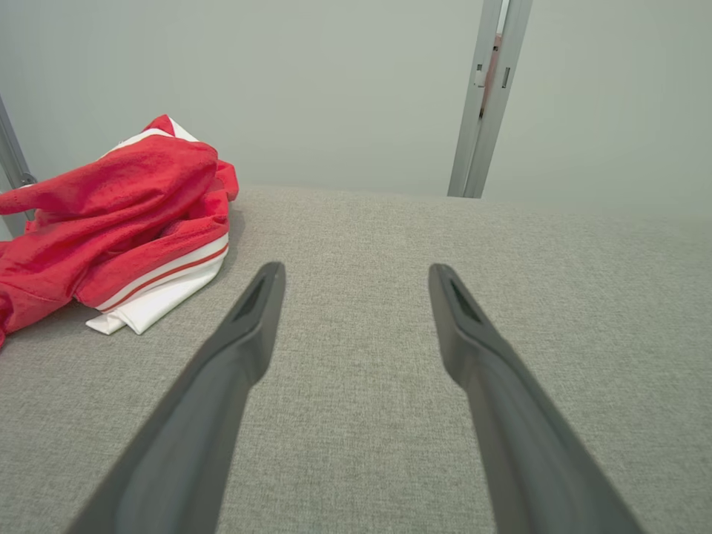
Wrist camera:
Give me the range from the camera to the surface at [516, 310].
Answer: 10.9 inches
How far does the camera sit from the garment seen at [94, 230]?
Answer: 9.5 inches
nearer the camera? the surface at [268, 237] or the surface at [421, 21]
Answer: the surface at [268, 237]
